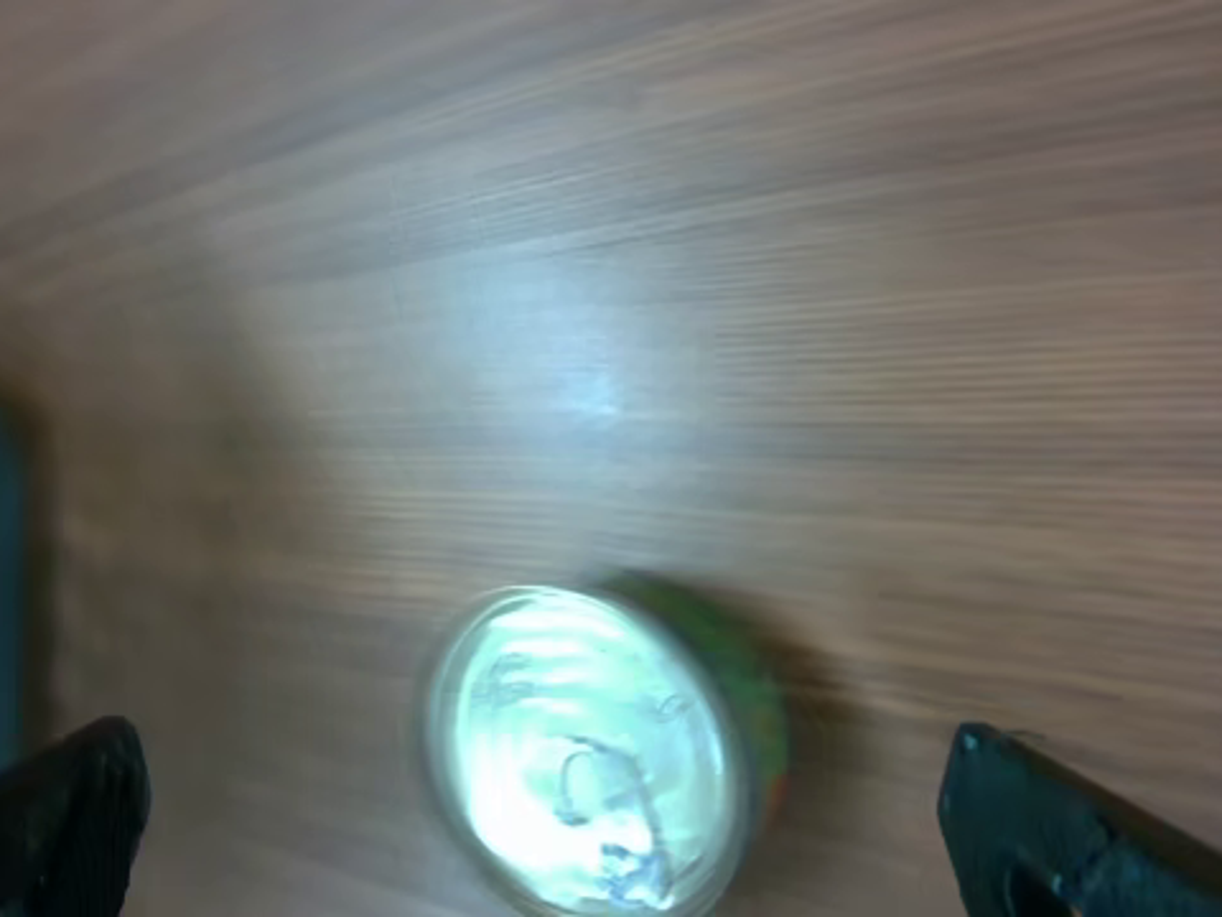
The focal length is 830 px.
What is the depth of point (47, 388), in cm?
34.4
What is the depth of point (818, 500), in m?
0.180
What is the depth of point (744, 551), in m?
0.188
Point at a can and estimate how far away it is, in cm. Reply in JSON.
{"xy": [607, 752], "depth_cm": 17.1}
